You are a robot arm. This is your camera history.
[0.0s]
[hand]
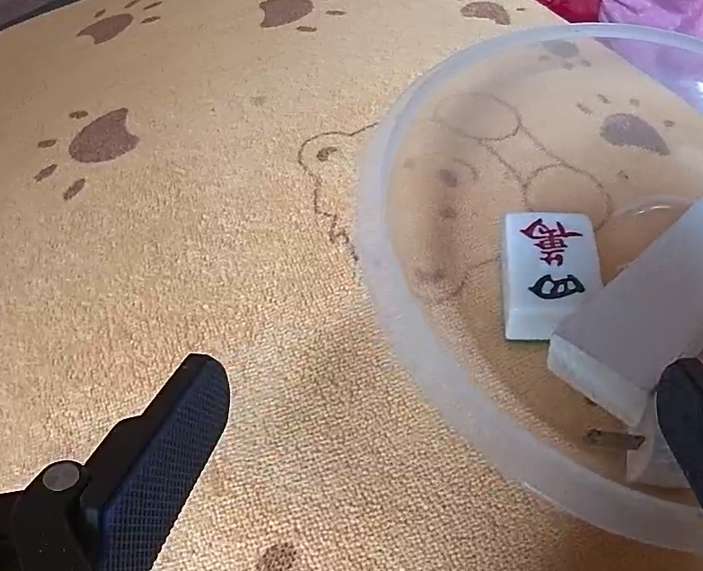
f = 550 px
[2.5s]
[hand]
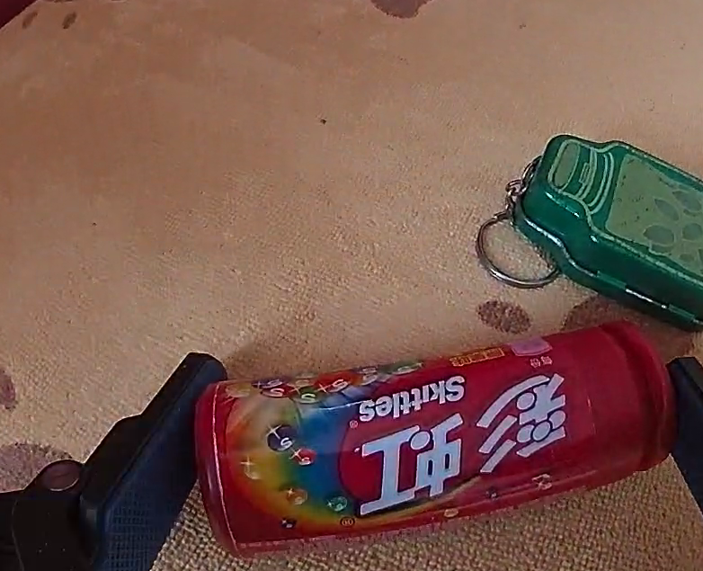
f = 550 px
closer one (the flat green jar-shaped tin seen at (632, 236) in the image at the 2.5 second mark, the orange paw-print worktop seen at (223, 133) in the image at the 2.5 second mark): The flat green jar-shaped tin
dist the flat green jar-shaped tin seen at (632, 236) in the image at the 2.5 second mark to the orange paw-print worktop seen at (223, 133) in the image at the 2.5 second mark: 120 millimetres
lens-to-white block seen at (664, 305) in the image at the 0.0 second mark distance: 129 millimetres
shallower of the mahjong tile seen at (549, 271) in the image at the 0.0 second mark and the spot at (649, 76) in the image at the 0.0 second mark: The mahjong tile seen at (549, 271) in the image at the 0.0 second mark
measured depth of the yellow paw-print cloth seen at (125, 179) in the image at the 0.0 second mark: 226 millimetres
